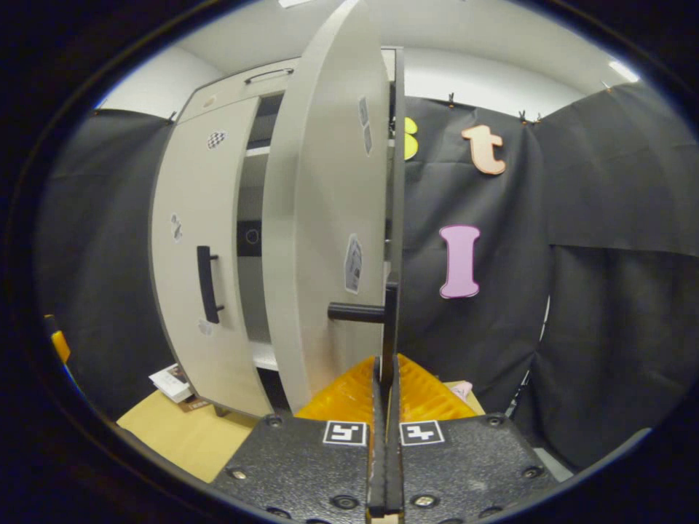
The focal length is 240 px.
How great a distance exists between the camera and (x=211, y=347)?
398 millimetres

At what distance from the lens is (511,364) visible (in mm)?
839

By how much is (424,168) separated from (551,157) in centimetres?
63.9

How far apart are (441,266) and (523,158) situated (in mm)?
712

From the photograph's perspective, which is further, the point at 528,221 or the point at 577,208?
the point at 528,221

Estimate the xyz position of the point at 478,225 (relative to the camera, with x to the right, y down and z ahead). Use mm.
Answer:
(500, -166, 806)

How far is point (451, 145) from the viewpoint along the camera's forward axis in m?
0.805

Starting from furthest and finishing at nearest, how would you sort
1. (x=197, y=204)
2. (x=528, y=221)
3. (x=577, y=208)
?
1. (x=528, y=221)
2. (x=577, y=208)
3. (x=197, y=204)

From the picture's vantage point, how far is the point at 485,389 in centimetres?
89.2

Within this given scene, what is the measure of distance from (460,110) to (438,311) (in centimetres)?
108.3

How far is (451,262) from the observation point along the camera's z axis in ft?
2.733

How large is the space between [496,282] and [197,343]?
1038 mm

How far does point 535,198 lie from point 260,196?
1092mm

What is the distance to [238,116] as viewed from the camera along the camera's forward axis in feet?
1.092

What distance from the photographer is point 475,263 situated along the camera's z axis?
2.703 ft

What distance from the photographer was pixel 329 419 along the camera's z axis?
0.247 ft

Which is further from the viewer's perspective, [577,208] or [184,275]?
[577,208]

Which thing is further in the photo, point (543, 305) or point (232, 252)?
point (543, 305)

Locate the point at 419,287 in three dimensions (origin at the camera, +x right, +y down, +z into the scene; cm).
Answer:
(27.4, 11.5, 87.7)

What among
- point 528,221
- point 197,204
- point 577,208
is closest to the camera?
point 197,204

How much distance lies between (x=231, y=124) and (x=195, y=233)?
0.812 feet

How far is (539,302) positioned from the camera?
0.776 metres

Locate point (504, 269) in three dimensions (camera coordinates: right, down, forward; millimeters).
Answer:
(640, 33, 812)
